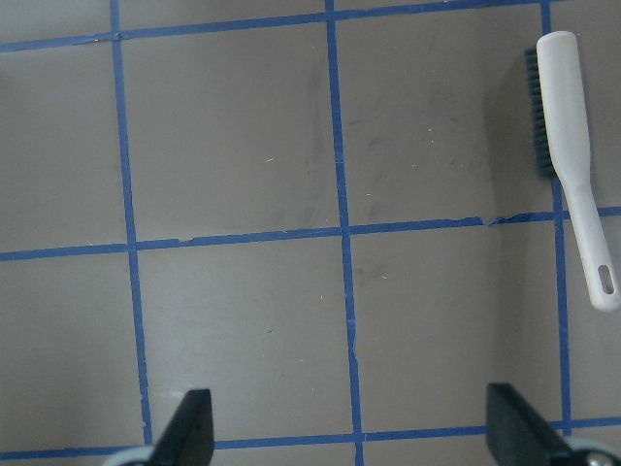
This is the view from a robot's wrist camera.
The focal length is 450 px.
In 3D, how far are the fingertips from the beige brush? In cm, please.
40.0 centimeters
